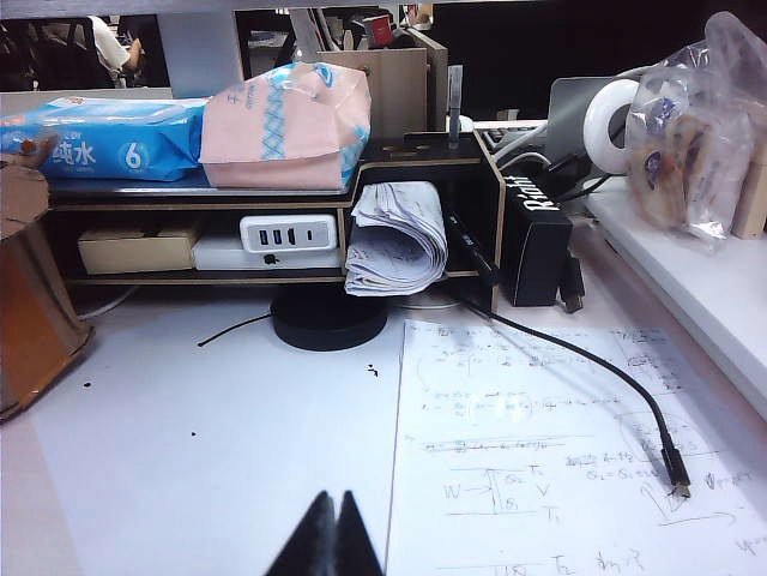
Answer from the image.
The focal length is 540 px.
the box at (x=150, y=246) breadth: 3.8 cm
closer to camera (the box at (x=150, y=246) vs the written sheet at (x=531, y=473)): the written sheet
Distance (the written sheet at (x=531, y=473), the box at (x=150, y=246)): 34.4 cm
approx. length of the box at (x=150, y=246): 9.3 cm
